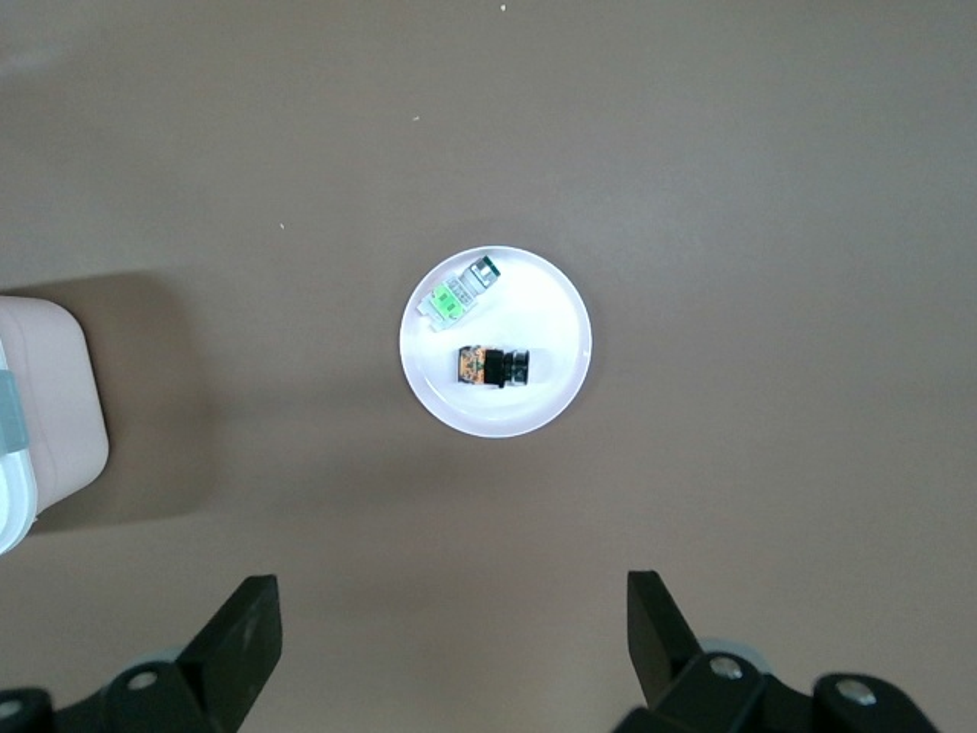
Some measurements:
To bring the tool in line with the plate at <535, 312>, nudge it right.
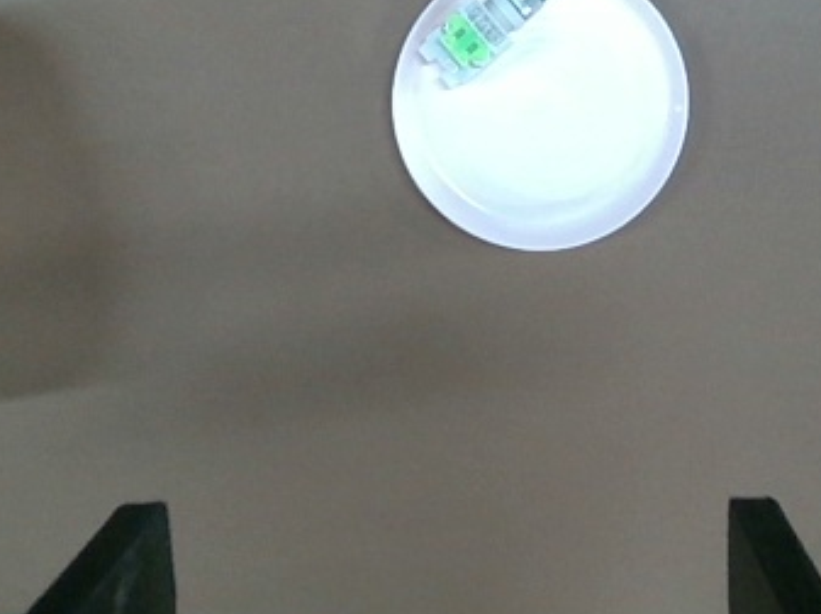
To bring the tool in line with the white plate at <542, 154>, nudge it right.
